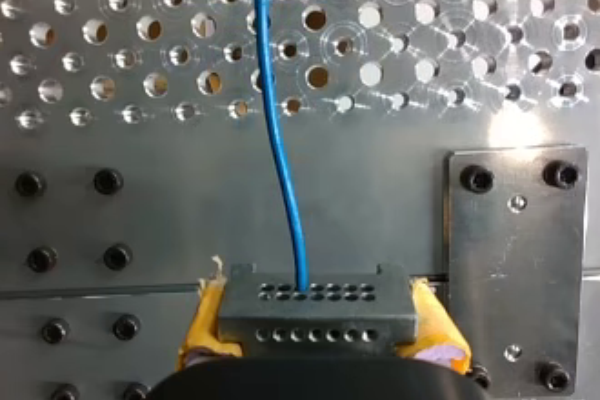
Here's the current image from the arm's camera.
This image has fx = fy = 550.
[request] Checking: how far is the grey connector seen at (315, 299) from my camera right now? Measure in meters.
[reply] 0.117
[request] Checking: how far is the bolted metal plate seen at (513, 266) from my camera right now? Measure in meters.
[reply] 0.211
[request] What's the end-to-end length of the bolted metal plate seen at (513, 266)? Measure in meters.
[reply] 0.100
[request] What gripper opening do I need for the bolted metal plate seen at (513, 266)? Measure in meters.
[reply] 0.052
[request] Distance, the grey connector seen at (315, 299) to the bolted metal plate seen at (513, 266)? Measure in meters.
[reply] 0.122
